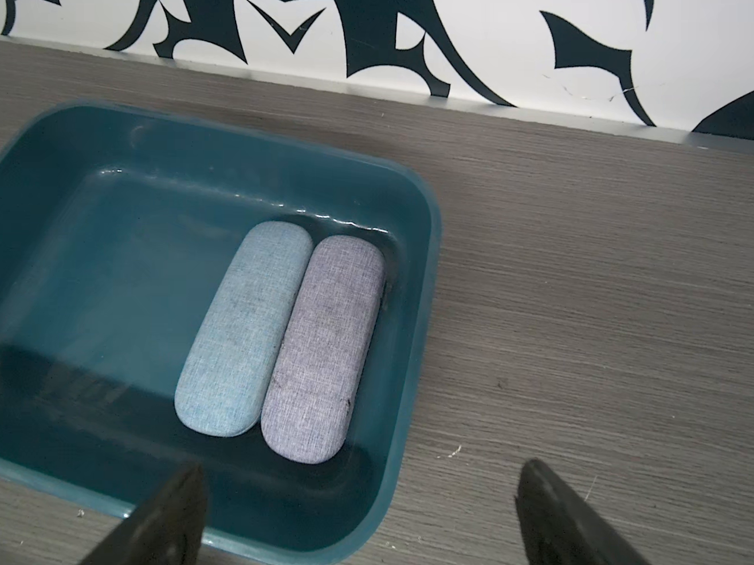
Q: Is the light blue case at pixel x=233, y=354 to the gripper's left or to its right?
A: Left, no doubt.
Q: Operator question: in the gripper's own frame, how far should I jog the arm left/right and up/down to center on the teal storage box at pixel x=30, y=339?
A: In gripper coordinates, pointing the fingers straight at the teal storage box at pixel x=30, y=339 calls for a shift of 27.2cm to the left and 10.4cm down.
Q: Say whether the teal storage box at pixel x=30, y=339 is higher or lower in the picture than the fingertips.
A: The teal storage box at pixel x=30, y=339 is higher in the picture.
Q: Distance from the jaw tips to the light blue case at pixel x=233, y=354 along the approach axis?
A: Around 14.7cm forward.
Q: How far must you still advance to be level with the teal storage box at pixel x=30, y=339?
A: 18.4cm more.
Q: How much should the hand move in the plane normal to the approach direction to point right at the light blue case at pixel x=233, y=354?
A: To center the light blue case at pixel x=233, y=354 on the tool axis, the gripper moves 9.4cm to the left and 8.5cm down.
